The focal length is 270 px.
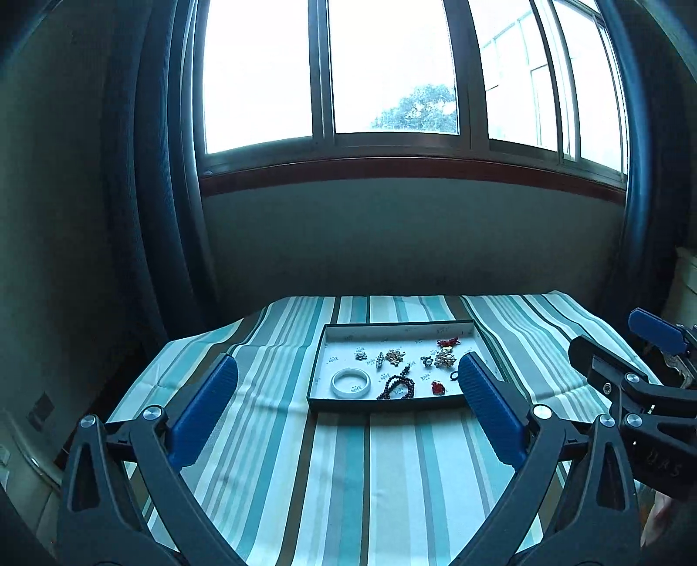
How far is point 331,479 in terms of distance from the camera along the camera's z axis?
0.28 m

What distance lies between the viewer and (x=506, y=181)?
0.81 meters

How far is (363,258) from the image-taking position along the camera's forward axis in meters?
0.97

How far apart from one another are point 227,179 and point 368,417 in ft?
2.94

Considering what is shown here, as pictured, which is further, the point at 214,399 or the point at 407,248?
the point at 407,248

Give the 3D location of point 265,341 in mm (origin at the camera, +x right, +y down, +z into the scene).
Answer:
(-195, 142, 603)

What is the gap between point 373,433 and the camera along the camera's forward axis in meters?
0.35

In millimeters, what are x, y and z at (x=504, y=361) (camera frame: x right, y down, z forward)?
(316, 161, 457)

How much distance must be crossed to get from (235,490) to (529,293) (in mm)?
1223

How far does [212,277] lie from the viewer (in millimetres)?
951

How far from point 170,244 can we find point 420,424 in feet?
2.82

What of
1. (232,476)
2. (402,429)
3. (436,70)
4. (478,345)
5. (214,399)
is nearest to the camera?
(214,399)

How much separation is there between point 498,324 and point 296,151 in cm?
88.1

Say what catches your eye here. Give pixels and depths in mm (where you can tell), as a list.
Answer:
- striped cloth (391, 479): 278 mm
- jewelry tray (319, 364): 487 mm
- white bangle (351, 382)
- dark bead bracelet (397, 387)
- small red charm (437, 387): 412 mm

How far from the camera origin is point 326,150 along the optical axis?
0.89 m

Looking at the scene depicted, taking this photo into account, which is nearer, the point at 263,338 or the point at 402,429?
the point at 402,429

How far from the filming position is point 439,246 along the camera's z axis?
93.1cm

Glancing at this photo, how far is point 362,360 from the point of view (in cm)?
50.6
